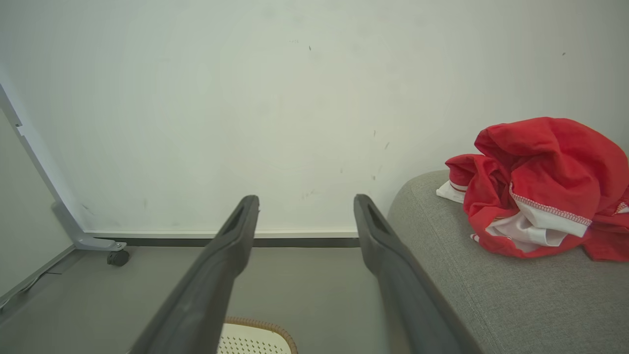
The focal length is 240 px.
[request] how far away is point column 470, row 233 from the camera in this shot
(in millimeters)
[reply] It's 326 mm away.
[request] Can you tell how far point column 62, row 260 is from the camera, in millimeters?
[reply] It's 800 mm away.
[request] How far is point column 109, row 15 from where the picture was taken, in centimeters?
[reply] Approximately 54.1 cm.
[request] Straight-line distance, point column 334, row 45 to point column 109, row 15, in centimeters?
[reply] It comes to 55.1 cm.
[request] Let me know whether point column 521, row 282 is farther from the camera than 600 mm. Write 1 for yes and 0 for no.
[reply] 0
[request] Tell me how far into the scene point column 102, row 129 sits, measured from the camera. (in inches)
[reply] Somewhere near 27.1 in.
